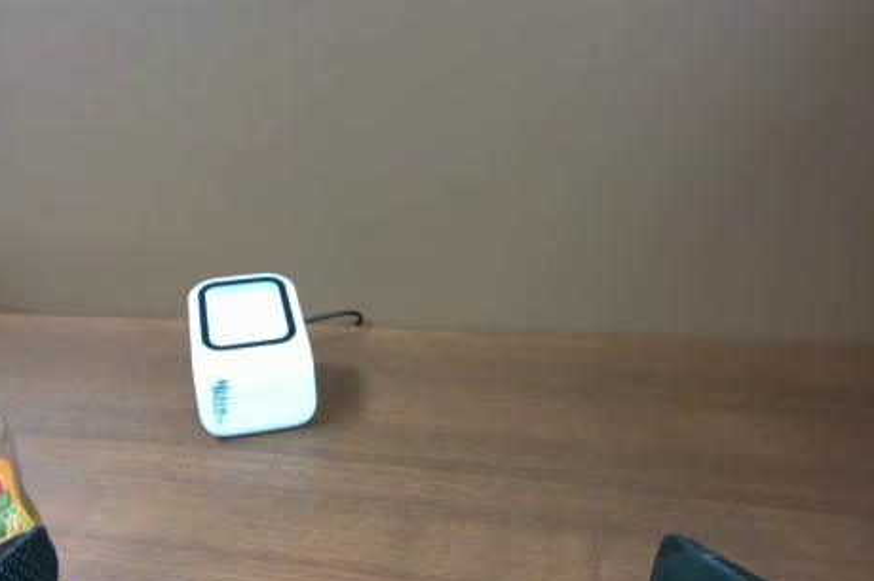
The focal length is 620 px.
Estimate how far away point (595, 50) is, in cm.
51.1
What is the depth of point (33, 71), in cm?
59.9
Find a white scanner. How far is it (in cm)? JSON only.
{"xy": [251, 352], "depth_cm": 46.8}
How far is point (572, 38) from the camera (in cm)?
51.0
